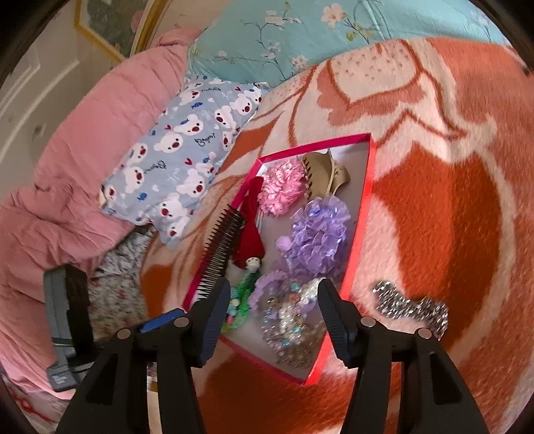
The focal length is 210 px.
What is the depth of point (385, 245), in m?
0.176
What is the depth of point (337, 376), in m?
0.134
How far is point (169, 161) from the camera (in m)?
0.441
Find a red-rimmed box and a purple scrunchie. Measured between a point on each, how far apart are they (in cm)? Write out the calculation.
Red-rimmed box: pixel (363, 200), depth ≈ 18.2 cm
Purple scrunchie: pixel (320, 234), depth ≈ 19.3 cm
Offset in the image plane ≈ 5.3 cm
Depth offset = 19.3 − 18.2 = 1.1 cm
Distance = √(offset in the image plane² + depth offset²) = √(5.3² + 1.1²) = 5.4 cm
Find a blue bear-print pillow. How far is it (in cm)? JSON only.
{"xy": [179, 157], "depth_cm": 44.8}
